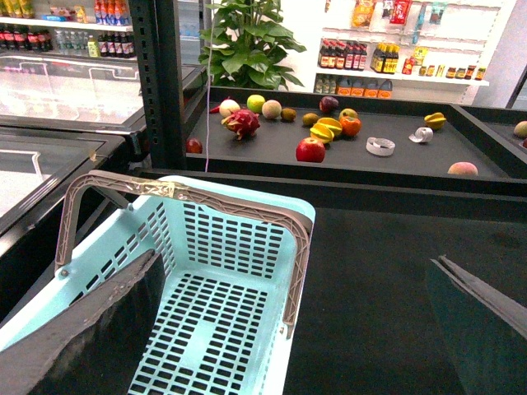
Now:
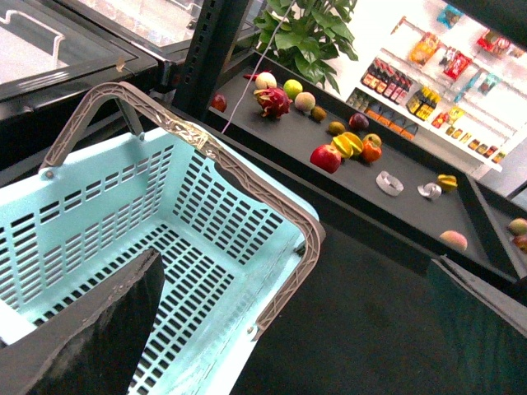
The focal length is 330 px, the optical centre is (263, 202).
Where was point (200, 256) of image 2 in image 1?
[229, 287]
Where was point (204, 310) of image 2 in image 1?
[251, 333]
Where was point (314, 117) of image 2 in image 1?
[286, 118]
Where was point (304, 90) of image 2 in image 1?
[266, 99]
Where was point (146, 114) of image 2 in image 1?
[119, 188]
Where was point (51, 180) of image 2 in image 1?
[68, 277]
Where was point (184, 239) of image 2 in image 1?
[209, 279]
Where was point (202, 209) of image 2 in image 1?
[212, 245]
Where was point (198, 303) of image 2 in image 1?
[243, 329]
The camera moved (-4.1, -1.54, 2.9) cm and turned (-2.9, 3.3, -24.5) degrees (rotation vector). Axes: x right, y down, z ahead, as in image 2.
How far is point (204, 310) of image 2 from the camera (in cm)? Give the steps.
In image 1: (251, 333)
Lens distortion: small
Without the rotation = (251, 333) rotated by (2.9, -3.3, 24.5) degrees = (183, 295)
Parallax in x = 183 - 204 = -21 px
Pixels from centre = 183 - 263 = -80 px
Depth = (focal length · move right - pixels from centre · move ahead) / parallax = (330 · (-4.1) - (-80) · 2.9) / (-21) = (-1353 - (-232)) / (-21) = -1121 / (-21) = 53.4 cm
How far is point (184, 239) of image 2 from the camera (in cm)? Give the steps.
In image 1: (209, 279)
Lens distortion: small
Without the rotation = (209, 279) rotated by (2.9, -3.3, 24.5) degrees = (167, 230)
Parallax in x = 167 - 184 = -17 px
Pixels from centre = 167 - 263 = -96 px
Depth = (focal length · move right - pixels from centre · move ahead) / parallax = (330 · (-4.1) - (-96) · 2.9) / (-17) = (-1353 - (-278.4)) / (-17) = -1074.6 / (-17) = 63.2 cm
